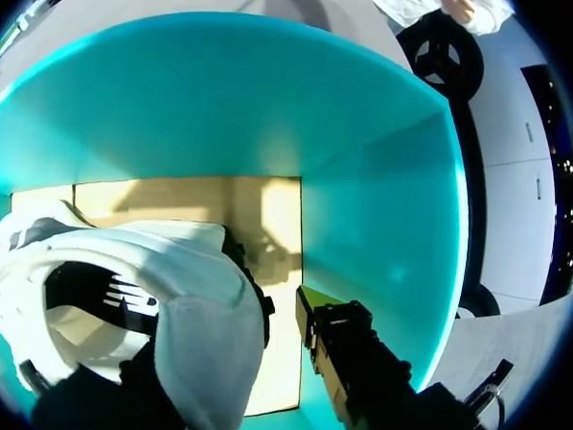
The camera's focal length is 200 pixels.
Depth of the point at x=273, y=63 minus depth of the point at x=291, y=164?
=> -9.7cm
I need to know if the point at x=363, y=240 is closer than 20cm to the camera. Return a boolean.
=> true
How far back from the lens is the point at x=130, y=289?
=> 8.9cm
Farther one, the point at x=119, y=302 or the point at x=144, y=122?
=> the point at x=119, y=302
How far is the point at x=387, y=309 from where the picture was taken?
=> 8.2cm
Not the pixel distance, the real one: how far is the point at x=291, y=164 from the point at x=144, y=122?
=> 9.7cm
